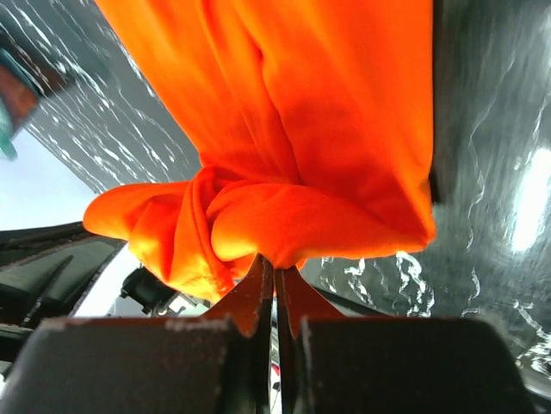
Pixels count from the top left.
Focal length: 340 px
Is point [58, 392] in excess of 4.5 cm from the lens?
No
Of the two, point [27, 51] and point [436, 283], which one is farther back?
Seen from the camera, of point [27, 51] and point [436, 283] the further one is point [27, 51].
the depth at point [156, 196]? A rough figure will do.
The camera is separated from point [156, 196] by 20 cm.
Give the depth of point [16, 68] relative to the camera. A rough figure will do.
Point [16, 68] lies at roughly 39 cm from the camera.
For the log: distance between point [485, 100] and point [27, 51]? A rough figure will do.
Point [485, 100] and point [27, 51] are 41 cm apart.
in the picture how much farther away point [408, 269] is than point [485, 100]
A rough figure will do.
Along the optical axis, point [408, 269] is offset behind point [485, 100] by 14 cm.
